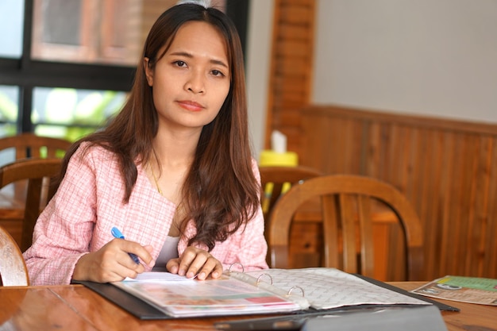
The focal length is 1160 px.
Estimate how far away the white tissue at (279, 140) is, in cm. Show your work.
Edges: (278, 130), (278, 152)
Real size ≈ 6.2 cm
Size in the image = 152 - 130 = 22 px
Depth = focal length × real size / size in the image = 1160 × 6.2 / 22 = 326.9 cm
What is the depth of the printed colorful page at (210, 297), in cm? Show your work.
Edges: (112, 283), (307, 307)
Real size ≈ 25.1 cm
Size in the image = √((307 - 112)² + (307 - 283)²) = 196 px
Depth = focal length × real size / size in the image = 1160 × 25.1 / 196 = 148.6 cm
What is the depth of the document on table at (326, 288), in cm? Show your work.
Edges: (246, 273), (427, 303)
Real size ≈ 25.1 cm
Size in the image = √((427 - 246)² + (303 - 273)²) = 183 px
Depth = focal length × real size / size in the image = 1160 × 25.1 / 183 = 159.1 cm
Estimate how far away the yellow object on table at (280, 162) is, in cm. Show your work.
Edges: (265, 149), (265, 213)
Real size ≈ 17.3 cm
Size in the image = 213 - 149 = 64 px
Depth = focal length × real size / size in the image = 1160 × 17.3 / 64 = 313.6 cm
